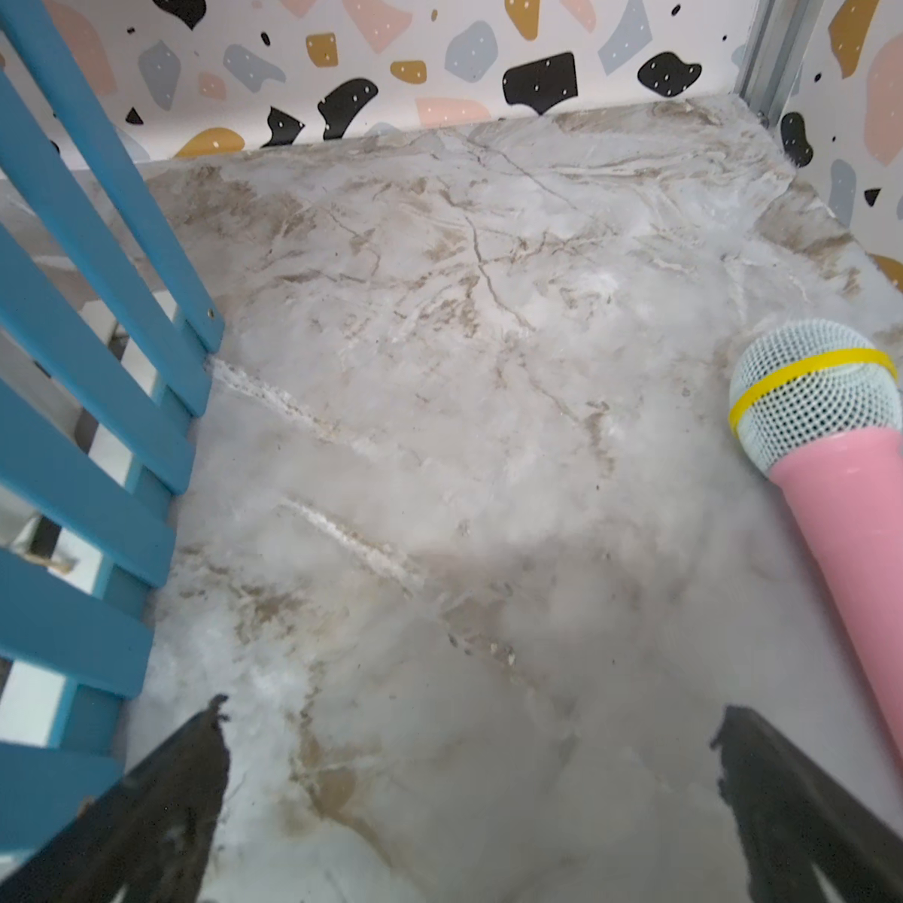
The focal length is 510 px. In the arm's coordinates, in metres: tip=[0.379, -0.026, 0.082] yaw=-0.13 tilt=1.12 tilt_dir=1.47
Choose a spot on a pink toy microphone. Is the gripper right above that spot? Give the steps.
Pink toy microphone: pixel (897, 595)
Where the gripper would land: (493, 781)
Error right in the image ≈ 0.115 m
Error up in the image ≈ 0.038 m
Image right, in the arm's axes = (cos(yaw), sin(yaw)) = (cos(-0.13), sin(-0.13)) = (0.992, -0.130)
Image up, in the arm's axes = (-sin(yaw), cos(yaw)) = (0.130, 0.992)
Move = error right × image right + error up × image up = 0.115 × (0.992, -0.130) + 0.038 × (0.130, 0.992) = (0.119, 0.023) m
New position = tip + move = (0.379, -0.026) + (0.119, 0.023) = (0.498, -0.003) m
Distance to move = √(0.119² + 0.023²) = 0.121 m
Lined up (within 0.02 m)? 0.121 ≥ 0.02, so no
